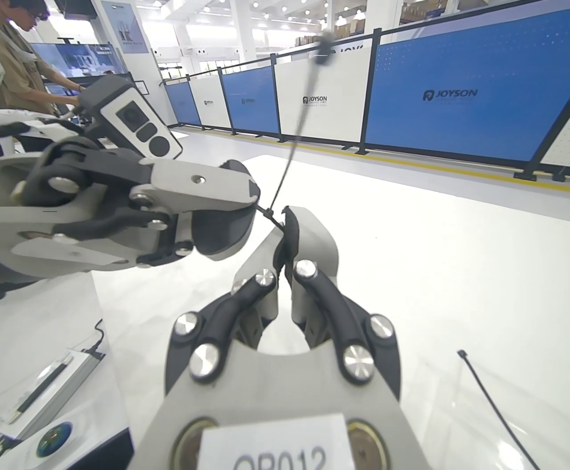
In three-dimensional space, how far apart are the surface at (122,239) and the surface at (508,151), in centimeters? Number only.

215.4

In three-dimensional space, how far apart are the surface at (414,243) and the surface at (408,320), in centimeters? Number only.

13.6

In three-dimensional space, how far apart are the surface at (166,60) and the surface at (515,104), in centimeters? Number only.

549.5

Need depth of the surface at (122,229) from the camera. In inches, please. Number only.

3.7

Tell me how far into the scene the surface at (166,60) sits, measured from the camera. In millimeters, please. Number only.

4029

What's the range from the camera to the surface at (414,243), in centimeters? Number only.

31.9

